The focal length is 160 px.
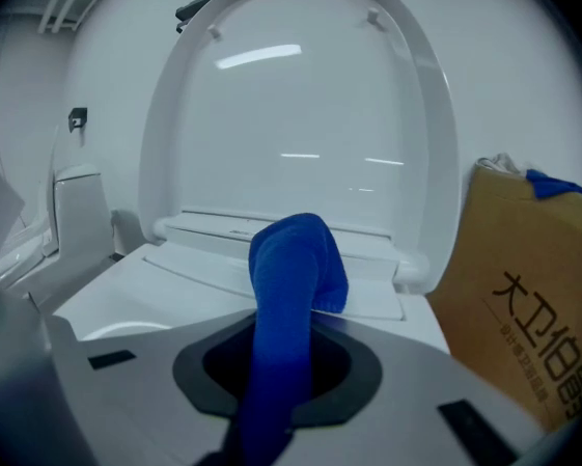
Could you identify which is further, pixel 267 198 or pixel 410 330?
pixel 267 198

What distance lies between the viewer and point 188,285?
136mm

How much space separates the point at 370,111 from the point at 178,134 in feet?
0.898

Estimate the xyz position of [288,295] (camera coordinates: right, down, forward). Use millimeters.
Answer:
(-1, 33, 79)

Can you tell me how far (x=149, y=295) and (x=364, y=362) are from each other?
18.5cm

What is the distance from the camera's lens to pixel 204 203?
20.9 centimetres

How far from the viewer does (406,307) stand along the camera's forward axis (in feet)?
0.393

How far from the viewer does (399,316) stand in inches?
4.44

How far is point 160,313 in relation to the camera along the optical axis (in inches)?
4.13

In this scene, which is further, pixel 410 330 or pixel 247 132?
pixel 247 132

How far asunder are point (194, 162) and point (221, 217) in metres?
0.097

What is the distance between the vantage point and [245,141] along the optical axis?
0.181 meters

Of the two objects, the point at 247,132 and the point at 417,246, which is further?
the point at 247,132

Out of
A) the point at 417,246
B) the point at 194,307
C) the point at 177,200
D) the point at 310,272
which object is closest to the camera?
the point at 310,272

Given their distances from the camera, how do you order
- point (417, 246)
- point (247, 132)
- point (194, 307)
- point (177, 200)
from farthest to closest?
1. point (177, 200)
2. point (247, 132)
3. point (417, 246)
4. point (194, 307)

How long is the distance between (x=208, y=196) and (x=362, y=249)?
21.3 centimetres

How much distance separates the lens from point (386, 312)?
0.117 metres

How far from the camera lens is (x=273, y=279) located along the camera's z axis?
3.24 inches

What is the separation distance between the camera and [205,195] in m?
0.206

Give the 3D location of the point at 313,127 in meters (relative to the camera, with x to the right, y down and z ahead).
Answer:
(0.029, -0.125, 0.165)

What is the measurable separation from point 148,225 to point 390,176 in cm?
34.3

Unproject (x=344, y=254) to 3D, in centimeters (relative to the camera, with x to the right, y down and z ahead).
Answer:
(5.3, 2.1, 15.0)

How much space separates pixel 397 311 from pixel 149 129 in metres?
0.375
